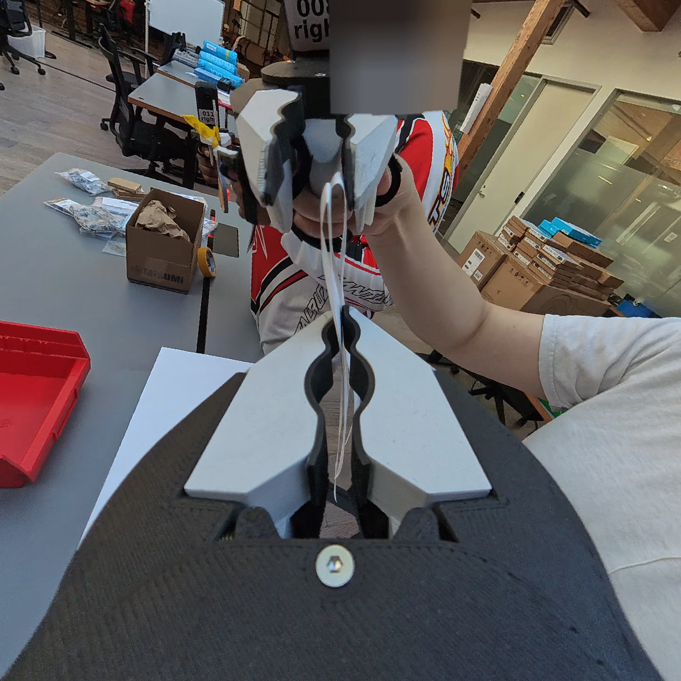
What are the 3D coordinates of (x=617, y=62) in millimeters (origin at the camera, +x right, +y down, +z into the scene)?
(3001, -3010, 3455)

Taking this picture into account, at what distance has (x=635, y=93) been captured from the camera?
3283 millimetres

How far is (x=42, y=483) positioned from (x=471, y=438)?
1.957ft

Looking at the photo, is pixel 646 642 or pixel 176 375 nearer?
pixel 646 642

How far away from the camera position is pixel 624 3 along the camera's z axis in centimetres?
299.5

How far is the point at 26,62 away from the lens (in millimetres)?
4110

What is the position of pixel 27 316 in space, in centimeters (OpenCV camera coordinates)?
(-68.8, -5.2, 72.4)

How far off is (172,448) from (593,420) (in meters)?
0.394

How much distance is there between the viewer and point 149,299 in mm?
910

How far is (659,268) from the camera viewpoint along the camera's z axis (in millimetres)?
3022

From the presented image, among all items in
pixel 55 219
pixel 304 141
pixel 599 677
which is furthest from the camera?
pixel 55 219

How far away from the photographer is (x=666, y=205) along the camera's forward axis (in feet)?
9.922

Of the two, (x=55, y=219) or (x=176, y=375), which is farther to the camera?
(x=55, y=219)

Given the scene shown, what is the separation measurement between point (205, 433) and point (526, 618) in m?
0.068

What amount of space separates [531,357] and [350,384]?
0.358 metres

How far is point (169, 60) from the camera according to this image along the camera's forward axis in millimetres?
3310

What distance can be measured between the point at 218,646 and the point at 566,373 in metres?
0.431

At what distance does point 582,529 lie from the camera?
5.8 centimetres

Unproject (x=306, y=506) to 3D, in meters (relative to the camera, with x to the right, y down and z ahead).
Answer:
(-0.054, 0.269, 0.527)

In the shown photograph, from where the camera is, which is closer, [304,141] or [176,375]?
[304,141]

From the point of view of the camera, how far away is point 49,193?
3.581ft

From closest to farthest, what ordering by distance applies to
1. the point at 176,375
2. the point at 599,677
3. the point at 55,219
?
1. the point at 599,677
2. the point at 176,375
3. the point at 55,219

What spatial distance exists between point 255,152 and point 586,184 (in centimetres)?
486.8
